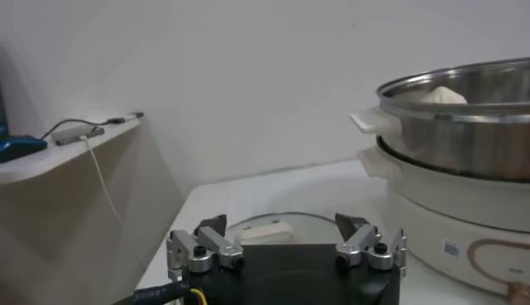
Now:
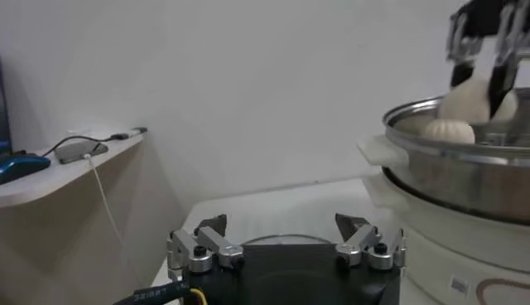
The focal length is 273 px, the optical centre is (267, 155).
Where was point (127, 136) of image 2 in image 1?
[123, 120]
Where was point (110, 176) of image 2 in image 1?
[109, 162]
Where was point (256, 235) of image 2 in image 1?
[253, 214]
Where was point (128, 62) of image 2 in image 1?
[123, 45]
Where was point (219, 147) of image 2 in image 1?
[216, 130]
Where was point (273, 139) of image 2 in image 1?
[270, 121]
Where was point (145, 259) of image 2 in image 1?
[145, 244]
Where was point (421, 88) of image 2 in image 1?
[417, 67]
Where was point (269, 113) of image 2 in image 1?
[265, 94]
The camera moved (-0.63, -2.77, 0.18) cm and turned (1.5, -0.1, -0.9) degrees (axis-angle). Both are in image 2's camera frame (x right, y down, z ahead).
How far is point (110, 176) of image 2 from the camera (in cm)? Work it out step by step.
Same point in image 1: (109, 162)
Lens distortion: small
Without the rotation = (109, 162) rotated by (-1.5, 0.1, 0.9) degrees = (109, 167)
Parallax in y = 167 - 176 = -9 px, too small to triangulate
Depth by eye ≈ 74.5 cm
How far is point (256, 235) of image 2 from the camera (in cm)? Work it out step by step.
Same point in image 1: (253, 214)
Lens distortion: small
Without the rotation = (253, 214) rotated by (-1.5, 0.1, 0.9) degrees = (252, 221)
Parallax in y = 221 - 235 = -14 px
Pixels from centre = 221 - 155 = 66 px
Depth = (focal length · move down - pixels from centre · move ahead) / parallax = (273 · (-2.77) - 66 · 0.18) / (-14) = (-756.21 - 11.88) / (-14) = -768.09 / (-14) = 54.9 cm
